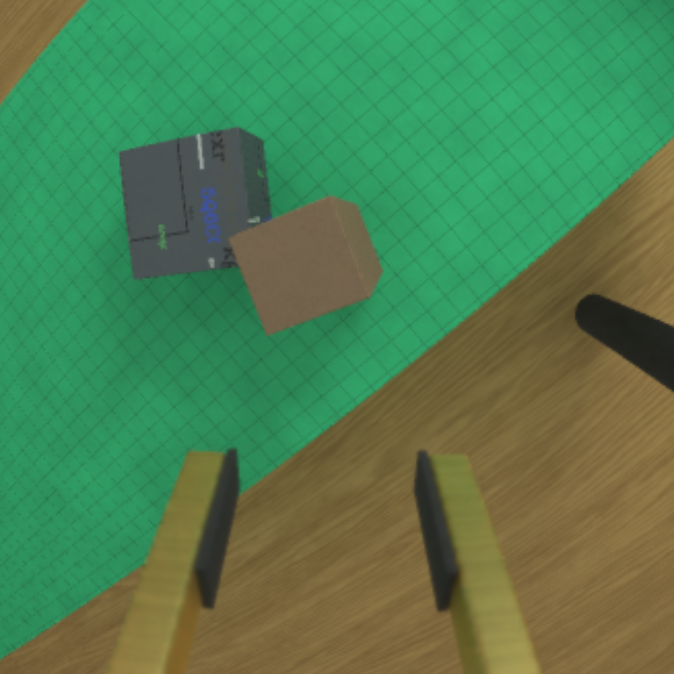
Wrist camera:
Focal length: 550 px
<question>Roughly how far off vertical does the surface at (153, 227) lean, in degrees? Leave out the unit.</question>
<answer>90</answer>
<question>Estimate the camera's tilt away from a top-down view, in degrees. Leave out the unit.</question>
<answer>14</answer>
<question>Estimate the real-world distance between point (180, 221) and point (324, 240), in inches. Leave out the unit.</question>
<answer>8</answer>
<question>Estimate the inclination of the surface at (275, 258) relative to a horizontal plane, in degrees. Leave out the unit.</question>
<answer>0</answer>
